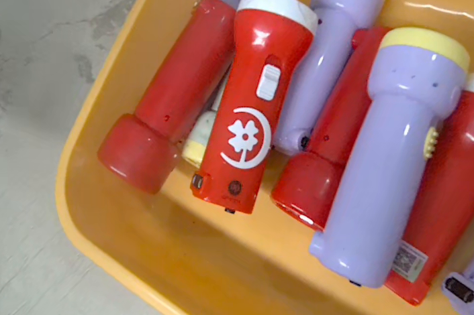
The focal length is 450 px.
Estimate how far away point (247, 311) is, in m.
0.272
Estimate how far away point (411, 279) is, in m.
0.236
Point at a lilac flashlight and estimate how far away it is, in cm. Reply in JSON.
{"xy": [420, 64], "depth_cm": 22.9}
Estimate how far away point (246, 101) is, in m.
0.259
